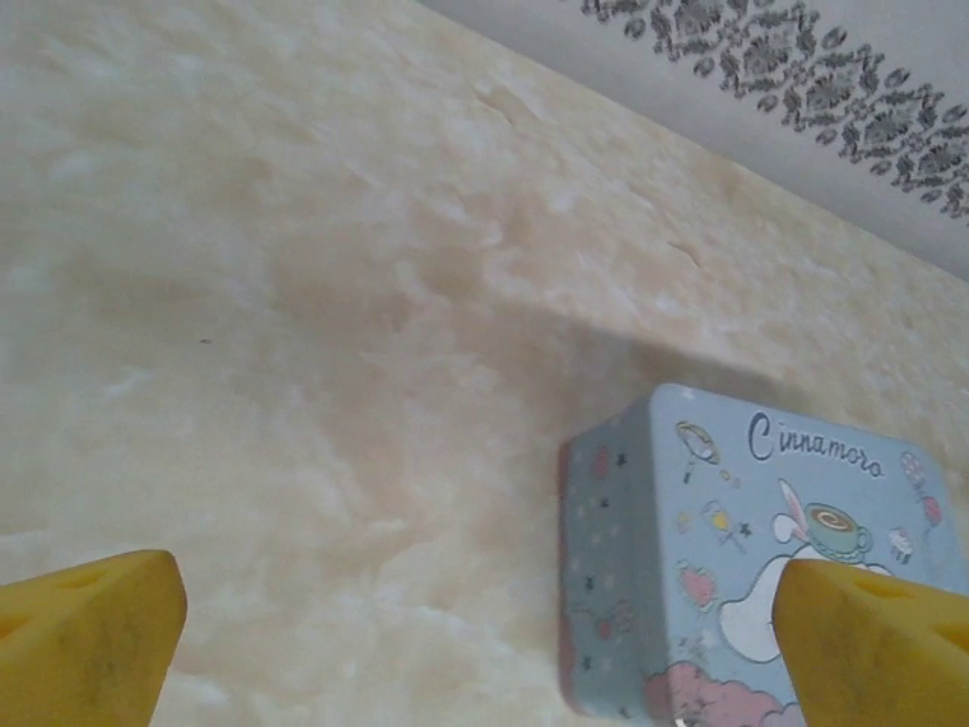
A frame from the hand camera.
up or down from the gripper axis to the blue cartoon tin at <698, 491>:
Down.
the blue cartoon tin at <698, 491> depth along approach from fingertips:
0.115 meters.
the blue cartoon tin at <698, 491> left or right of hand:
Right.
